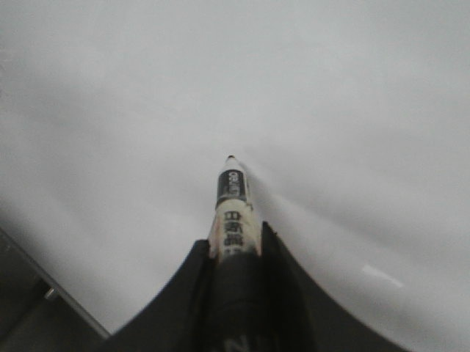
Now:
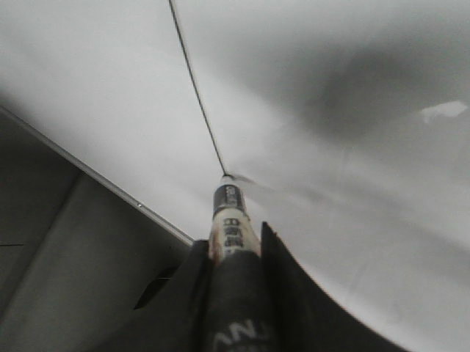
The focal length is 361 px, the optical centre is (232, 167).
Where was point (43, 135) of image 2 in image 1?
[52, 274]
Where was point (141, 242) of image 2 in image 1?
out of view
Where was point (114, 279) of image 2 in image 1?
out of view
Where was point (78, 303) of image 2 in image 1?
out of view
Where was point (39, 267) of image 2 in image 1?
out of view
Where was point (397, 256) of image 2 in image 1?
out of view
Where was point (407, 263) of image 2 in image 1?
out of view
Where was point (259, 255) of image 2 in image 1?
on the gripper
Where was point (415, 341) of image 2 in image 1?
out of view
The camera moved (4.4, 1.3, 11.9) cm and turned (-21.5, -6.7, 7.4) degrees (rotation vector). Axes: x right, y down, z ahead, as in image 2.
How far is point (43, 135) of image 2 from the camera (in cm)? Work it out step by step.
Match in image 1: (52, 274)
Lens distortion: small
Without the rotation = (52, 274) rotated by (21.5, 6.7, -7.4) degrees = (114, 152)
Disparity in x = 114 − 43 = 71 px
Pixels from centre = 114 − 232 = -118 px
Depth = (focal length × move right − pixels from centre × move ahead) ÷ disparity = (361 × 4.4 − (-118) × 11.9) ÷ 71 = (1588.4 − (-1404.2)) ÷ 71 = 2992.6 ÷ 71 = 42.1 cm
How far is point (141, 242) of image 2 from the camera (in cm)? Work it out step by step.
Match in image 1: out of view, so can't triangulate
Depth ≈ 117.7 cm
